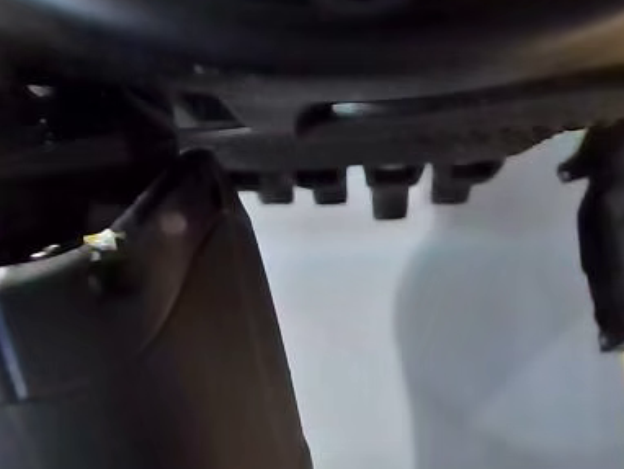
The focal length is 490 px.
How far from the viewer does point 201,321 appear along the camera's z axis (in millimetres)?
66

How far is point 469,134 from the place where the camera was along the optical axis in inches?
3.06

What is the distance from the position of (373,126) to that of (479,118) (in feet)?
0.049

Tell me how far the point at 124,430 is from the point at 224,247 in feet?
0.088

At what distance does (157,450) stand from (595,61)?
2.81 inches

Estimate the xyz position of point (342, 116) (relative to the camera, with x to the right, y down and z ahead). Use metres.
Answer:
(0.004, -0.017, 0.071)

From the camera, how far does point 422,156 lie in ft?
0.280

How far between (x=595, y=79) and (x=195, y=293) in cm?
5.8

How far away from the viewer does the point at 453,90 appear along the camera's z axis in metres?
0.063

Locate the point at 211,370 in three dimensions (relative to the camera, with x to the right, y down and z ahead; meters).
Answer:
(-0.014, 0.018, 0.066)

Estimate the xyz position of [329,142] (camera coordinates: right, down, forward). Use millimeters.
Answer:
(3, -15, 80)

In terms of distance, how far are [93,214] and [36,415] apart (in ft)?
0.091

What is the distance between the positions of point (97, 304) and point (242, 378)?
0.026 meters

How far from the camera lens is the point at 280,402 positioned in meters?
0.083

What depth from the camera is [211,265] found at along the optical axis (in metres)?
0.068

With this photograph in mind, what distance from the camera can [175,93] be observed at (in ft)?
0.217

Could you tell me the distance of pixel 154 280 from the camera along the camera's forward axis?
60 mm

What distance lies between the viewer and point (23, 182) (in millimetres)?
70
